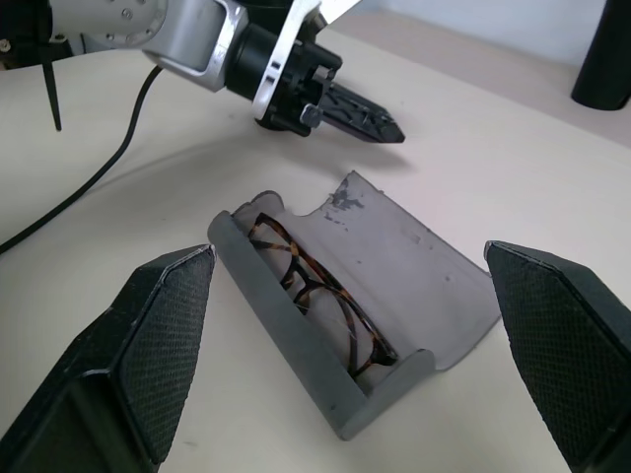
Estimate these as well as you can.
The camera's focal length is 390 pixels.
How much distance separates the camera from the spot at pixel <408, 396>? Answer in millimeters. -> 193 millimeters
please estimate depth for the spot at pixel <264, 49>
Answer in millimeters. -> 274 millimeters
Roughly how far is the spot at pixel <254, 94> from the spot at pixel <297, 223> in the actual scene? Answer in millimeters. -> 100 millimeters
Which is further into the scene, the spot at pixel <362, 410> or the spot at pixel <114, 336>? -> The spot at pixel <362, 410>
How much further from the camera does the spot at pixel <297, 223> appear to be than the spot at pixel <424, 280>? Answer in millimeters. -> 46 millimeters
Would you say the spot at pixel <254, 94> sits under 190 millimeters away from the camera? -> Nope
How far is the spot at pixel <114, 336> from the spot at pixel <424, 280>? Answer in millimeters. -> 215 millimeters
